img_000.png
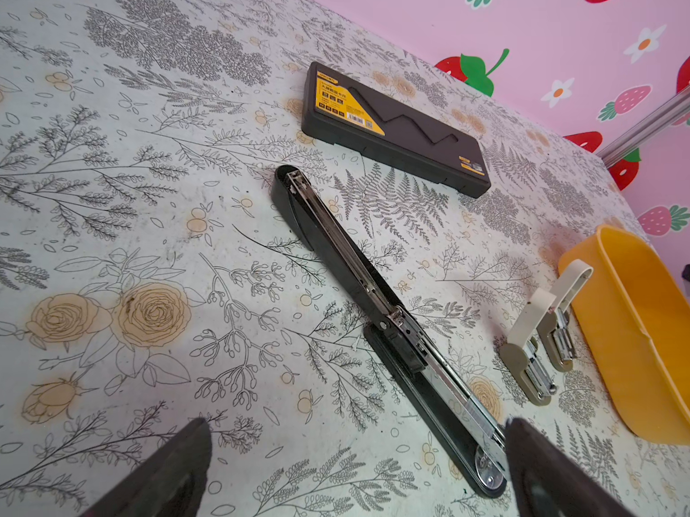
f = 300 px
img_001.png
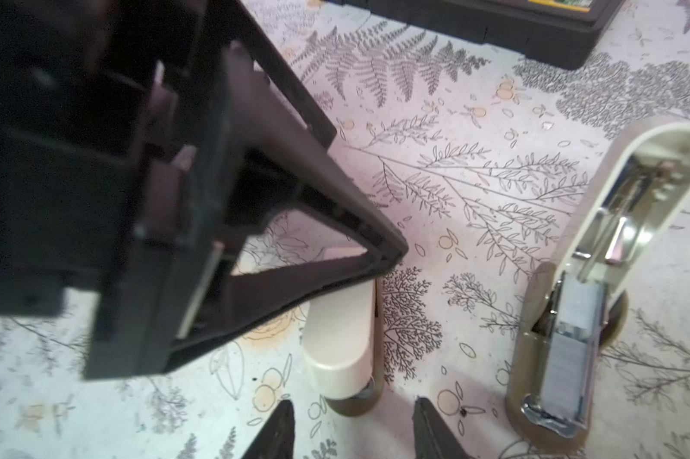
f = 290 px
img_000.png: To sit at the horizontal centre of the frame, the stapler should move left.
